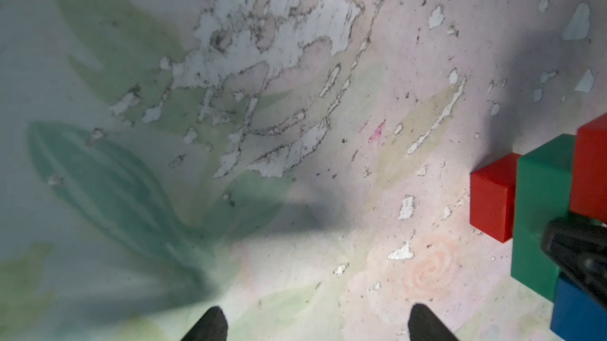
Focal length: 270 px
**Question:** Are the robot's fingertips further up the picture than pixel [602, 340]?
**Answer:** yes

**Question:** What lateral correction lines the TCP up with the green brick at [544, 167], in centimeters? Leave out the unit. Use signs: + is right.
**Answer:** +9.6

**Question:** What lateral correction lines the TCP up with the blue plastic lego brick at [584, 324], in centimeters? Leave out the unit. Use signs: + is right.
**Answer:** +11.7

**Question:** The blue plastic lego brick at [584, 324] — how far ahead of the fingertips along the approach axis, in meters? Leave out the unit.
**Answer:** 0.011

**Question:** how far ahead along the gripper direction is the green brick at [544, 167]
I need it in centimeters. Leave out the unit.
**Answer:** 3.7

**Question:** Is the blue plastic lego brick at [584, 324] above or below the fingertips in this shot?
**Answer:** below

